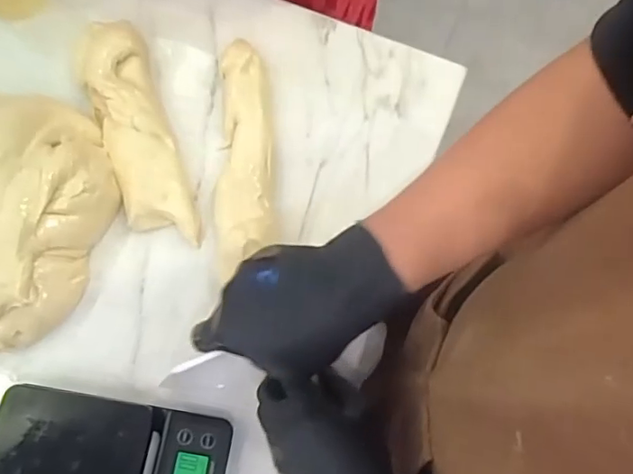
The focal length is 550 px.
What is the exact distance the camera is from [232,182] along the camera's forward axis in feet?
1.72

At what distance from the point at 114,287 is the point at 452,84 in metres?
0.41

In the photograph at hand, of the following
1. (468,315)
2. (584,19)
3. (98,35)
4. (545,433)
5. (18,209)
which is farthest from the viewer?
(584,19)

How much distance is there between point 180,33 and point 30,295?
1.086ft

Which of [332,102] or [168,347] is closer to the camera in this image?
[168,347]

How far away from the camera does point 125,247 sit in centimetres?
52.6

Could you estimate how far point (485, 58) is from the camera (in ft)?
5.85

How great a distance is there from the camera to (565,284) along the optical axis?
0.27m

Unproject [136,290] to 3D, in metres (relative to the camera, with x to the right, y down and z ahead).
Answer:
(-0.171, 0.051, 0.518)

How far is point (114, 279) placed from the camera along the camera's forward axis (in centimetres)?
52.2

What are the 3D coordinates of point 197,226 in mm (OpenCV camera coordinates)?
(-114, -10, 519)

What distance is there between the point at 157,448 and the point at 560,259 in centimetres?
35.5

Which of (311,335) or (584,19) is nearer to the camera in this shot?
(311,335)

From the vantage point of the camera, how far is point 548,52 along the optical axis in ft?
5.95

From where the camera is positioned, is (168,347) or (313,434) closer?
(313,434)

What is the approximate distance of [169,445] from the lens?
0.46 meters

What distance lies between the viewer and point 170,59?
0.59m

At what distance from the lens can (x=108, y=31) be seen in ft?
1.83

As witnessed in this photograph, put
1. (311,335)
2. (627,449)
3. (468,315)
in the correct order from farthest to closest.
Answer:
1. (468,315)
2. (311,335)
3. (627,449)

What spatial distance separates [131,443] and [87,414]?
44 mm

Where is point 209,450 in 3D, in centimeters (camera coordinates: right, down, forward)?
(-8.9, 17.8, 45.7)

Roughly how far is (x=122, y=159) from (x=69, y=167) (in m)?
0.05

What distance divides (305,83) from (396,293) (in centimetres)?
32.0
